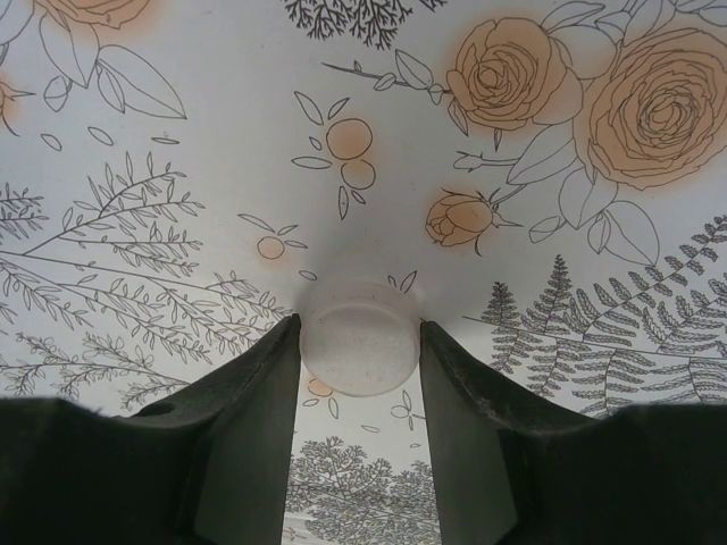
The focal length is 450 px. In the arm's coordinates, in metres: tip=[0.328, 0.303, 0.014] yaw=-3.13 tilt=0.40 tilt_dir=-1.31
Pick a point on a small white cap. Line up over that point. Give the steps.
Small white cap: pixel (359, 334)
Where the gripper would land: (360, 328)
Gap right in the picture ≈ 0.000 m
Gap up in the picture ≈ 0.004 m
Picture right, in the arm's axes = (cos(yaw), sin(yaw)) = (cos(-3.13), sin(-3.13)) = (-1.000, -0.012)
Picture up, in the arm's axes = (-sin(yaw), cos(yaw)) = (0.012, -1.000)
Move = gap right × picture right + gap up × picture up = 0.000 × (-1.000, -0.012) + 0.004 × (0.012, -1.000) = (0.000, -0.004) m
Target = tip + move = (0.328, 0.303) + (0.000, -0.004) = (0.328, 0.299) m
Distance to move = √(0.000² + (-0.004)²) = 0.004 m
Lined up before the move (within 0.02 m)? 0.004 < 0.02, so yes
